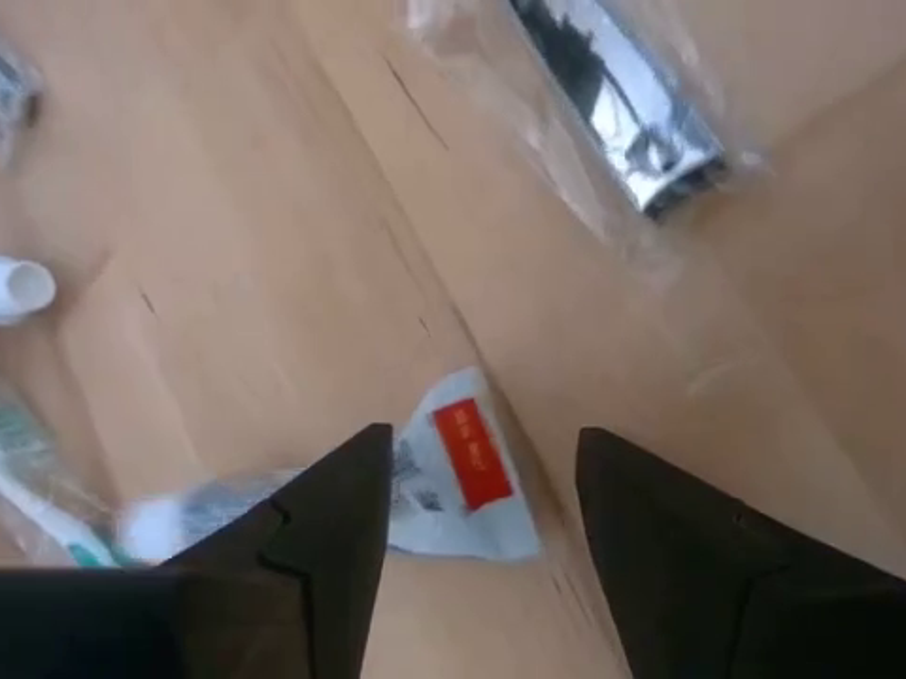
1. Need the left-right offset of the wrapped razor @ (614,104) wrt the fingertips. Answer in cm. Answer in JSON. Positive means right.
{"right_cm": 1.7}
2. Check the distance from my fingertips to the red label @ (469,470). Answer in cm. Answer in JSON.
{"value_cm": 1.6}
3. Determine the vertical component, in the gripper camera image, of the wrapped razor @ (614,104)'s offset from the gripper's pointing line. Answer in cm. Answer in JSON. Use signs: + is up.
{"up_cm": 5.7}
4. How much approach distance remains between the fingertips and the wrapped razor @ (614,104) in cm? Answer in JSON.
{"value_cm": 0.8}
